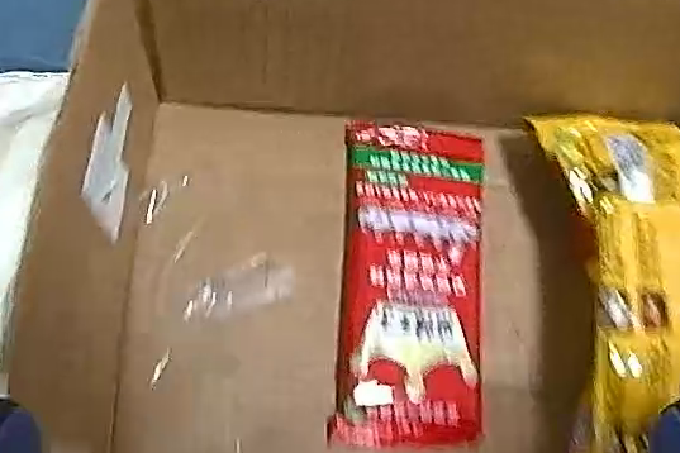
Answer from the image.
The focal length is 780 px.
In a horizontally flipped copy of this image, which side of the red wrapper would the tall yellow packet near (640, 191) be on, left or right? left
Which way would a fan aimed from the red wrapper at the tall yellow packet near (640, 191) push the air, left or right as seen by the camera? right
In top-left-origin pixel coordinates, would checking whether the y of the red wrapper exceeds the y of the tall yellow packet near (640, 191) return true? yes
